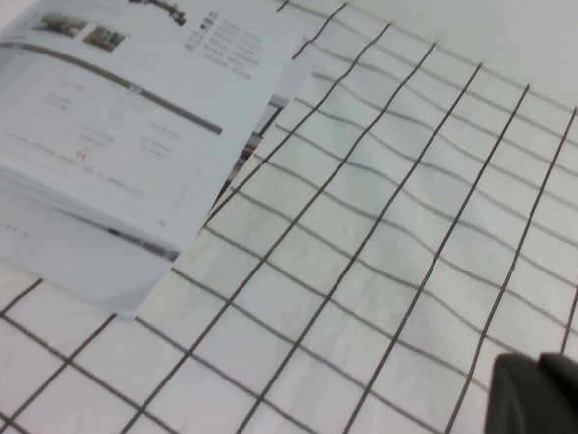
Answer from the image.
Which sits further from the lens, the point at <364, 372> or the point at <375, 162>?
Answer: The point at <375, 162> is the more distant one.
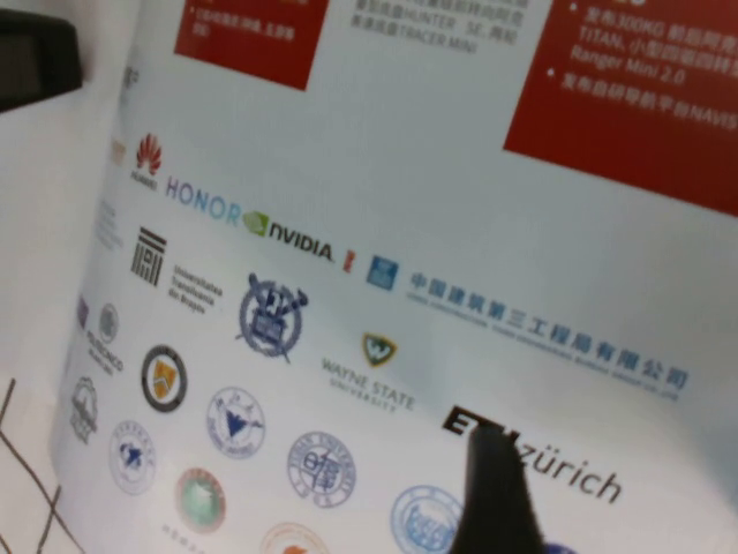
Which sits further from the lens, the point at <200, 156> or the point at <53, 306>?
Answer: The point at <53, 306> is the more distant one.
